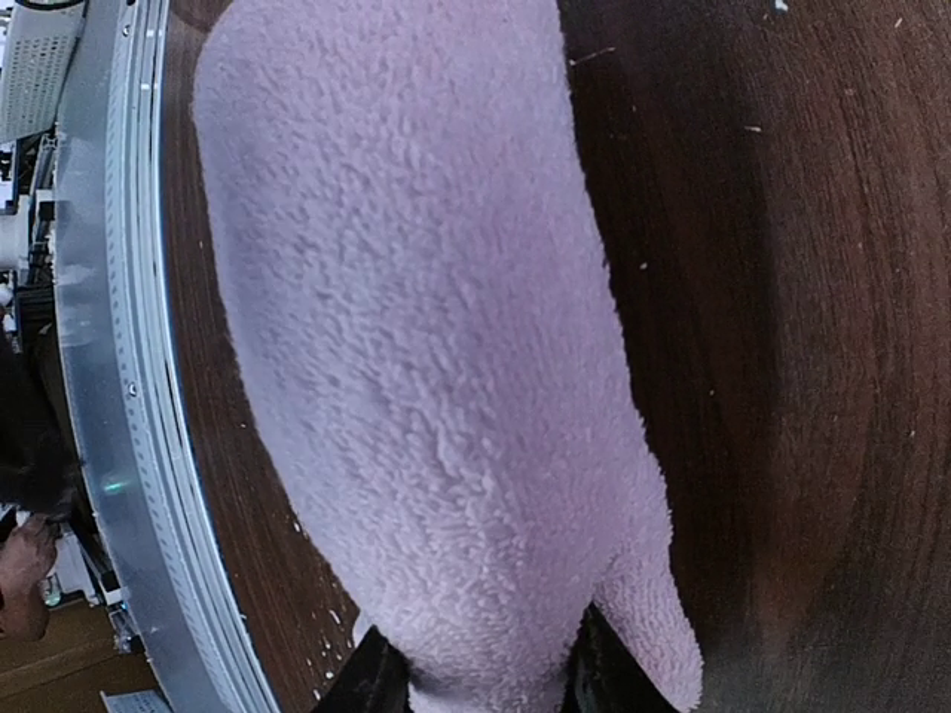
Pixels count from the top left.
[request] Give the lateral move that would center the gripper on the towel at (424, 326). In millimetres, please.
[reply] Roughly 8 mm left.
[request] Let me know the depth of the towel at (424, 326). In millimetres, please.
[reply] 54 mm.
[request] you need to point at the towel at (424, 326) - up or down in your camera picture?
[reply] Go up to aim at the towel at (424, 326).
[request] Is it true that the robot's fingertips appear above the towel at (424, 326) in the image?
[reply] No.
